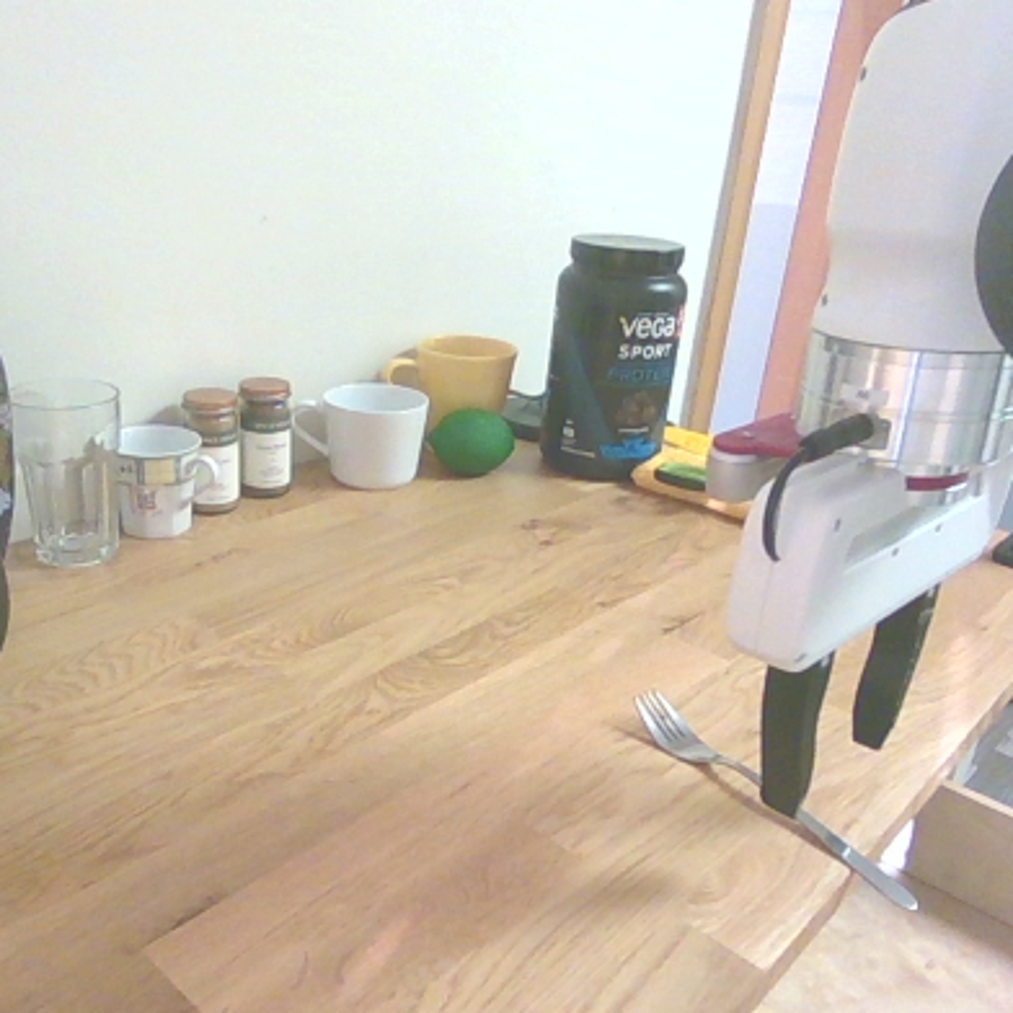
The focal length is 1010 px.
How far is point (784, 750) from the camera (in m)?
0.475
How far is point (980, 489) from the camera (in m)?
0.487
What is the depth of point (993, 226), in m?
0.312
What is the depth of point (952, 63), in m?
0.360
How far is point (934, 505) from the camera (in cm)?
46.0
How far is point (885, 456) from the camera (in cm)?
42.0
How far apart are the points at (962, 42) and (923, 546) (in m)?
0.209
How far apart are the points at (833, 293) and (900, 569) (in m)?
0.126
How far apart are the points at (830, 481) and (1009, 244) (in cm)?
11.1
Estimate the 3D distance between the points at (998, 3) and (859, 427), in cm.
15.3
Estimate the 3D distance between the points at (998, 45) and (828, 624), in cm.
21.7
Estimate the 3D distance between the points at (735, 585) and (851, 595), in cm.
5.1
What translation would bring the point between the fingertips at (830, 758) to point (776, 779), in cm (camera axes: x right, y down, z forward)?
-4.0, 0.4, -3.0
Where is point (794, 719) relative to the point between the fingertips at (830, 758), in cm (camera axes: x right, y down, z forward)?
-4.1, -2.9, -5.4
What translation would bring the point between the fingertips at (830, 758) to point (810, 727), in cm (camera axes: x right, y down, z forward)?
-3.6, -2.6, -5.9
